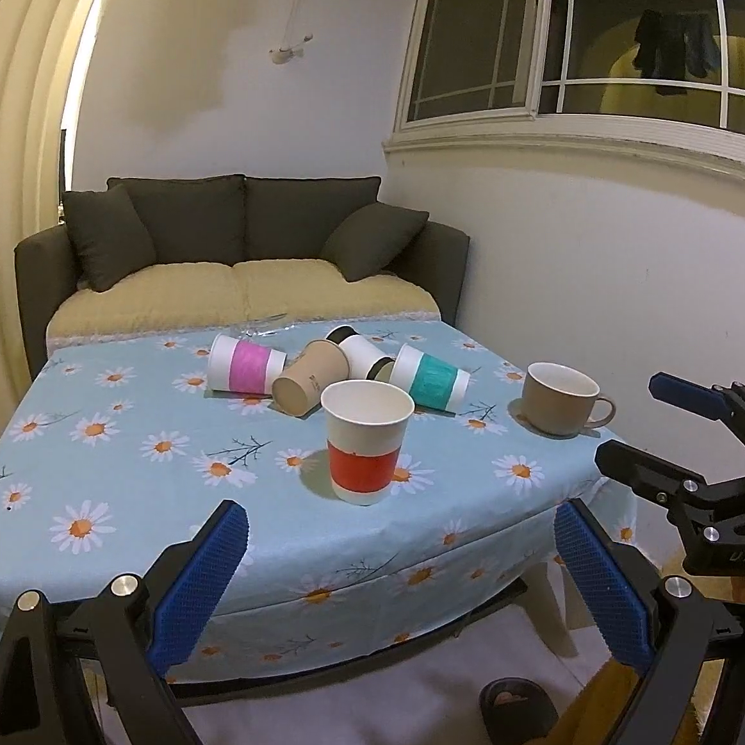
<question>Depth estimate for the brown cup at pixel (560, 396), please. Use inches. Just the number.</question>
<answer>17.6</answer>
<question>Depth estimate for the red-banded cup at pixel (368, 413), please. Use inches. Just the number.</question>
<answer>12.2</answer>
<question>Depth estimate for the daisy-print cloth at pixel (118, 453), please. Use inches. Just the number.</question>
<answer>12.8</answer>
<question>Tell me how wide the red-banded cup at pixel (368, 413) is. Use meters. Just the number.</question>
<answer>0.059</answer>
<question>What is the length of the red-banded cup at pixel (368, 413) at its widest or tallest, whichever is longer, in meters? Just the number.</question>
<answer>0.105</answer>
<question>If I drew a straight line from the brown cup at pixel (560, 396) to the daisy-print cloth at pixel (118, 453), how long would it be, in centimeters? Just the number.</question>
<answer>49.7</answer>
